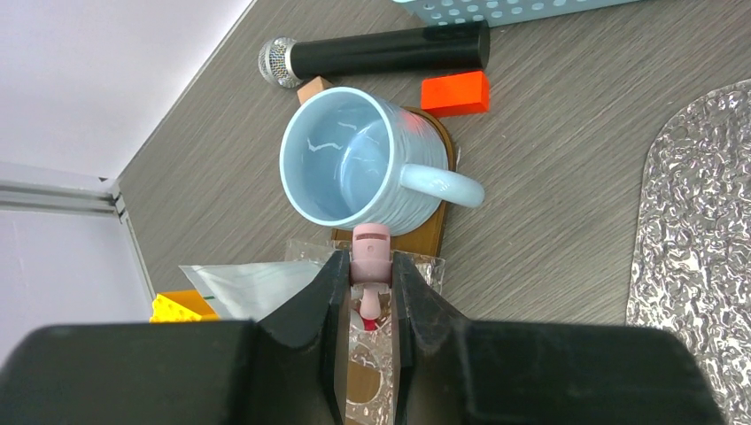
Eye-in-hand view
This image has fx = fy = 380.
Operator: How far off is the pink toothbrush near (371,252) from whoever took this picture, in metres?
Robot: 0.132 m
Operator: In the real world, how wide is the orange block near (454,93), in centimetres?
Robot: 3.2 cm
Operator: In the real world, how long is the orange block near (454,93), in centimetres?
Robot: 5.5 cm
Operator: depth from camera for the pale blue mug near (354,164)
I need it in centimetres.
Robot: 33.1 cm
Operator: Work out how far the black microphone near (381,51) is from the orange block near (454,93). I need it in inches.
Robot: 3.0 in
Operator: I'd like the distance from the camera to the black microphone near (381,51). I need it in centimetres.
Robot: 32.9 cm
